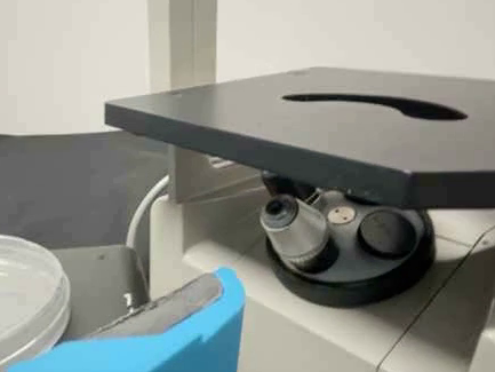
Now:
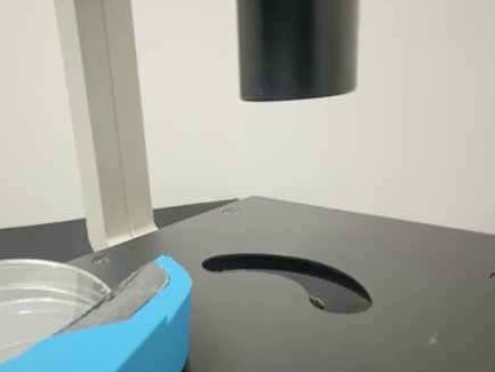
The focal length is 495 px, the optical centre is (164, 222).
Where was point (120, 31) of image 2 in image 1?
out of view
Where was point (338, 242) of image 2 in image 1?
[419, 89]
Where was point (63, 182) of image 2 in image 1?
[95, 91]
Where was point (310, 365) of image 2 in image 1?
[416, 144]
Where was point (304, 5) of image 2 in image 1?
out of view
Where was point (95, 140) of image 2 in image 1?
out of view
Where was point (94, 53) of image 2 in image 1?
out of view
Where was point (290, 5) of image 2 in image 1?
out of view
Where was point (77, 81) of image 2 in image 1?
out of view
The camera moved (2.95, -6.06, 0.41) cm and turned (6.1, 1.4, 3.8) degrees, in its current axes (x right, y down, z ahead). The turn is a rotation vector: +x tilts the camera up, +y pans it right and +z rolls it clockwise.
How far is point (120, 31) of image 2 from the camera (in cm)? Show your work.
Same point in image 1: out of view, so can't triangulate
Depth by eye ≈ 29.9 cm
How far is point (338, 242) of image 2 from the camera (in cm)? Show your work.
Same point in image 1: (419, 89)
Lens distortion: small
With the camera's turn undone = (419, 89) rotated by (-6.1, -1.4, -3.8) degrees = (391, 130)
Disparity in y = 130 - 242 = -112 px
Pixels from centre = 130 - 222 = -92 px
Depth = (focal length * move down - pixels from centre * move ahead) / disparity = (495 * (-6.06) - (-92) * 0.41) / (-112) = (-2999.7 - (-37.72)) / (-112) = -2961.98 / (-112) = 26.4 cm
